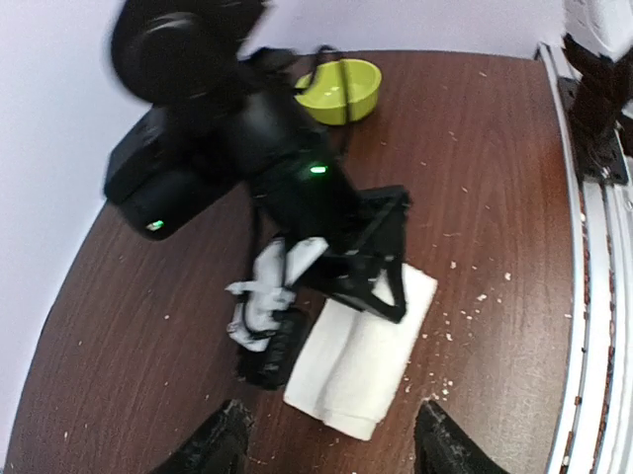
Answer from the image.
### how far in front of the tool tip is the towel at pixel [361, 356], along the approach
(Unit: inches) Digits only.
4.8

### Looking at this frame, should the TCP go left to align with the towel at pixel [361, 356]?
no

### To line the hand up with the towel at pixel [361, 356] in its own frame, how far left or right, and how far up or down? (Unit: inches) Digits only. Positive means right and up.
[1.0, -3.4]

